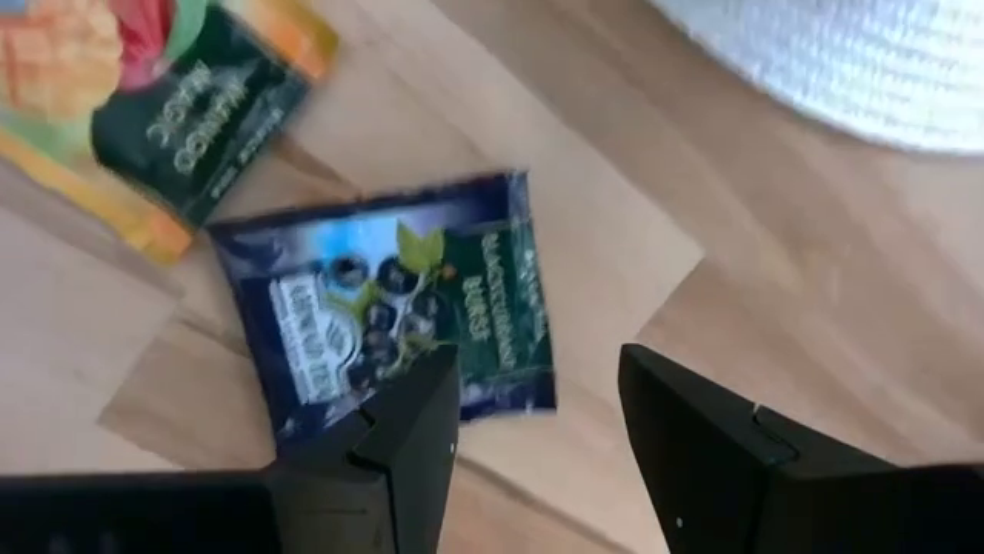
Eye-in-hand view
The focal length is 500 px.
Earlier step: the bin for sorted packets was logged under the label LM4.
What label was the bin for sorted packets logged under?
LM4
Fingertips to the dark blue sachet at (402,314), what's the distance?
4.5 cm
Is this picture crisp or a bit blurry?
It is rather blurry, with the small print on the packets hard to read.
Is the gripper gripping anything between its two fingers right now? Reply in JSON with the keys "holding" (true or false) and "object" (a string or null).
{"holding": false, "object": null}
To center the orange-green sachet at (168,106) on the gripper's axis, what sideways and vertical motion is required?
left: 8.5 cm / up: 5.3 cm
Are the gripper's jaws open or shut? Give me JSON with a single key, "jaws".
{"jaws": "open"}
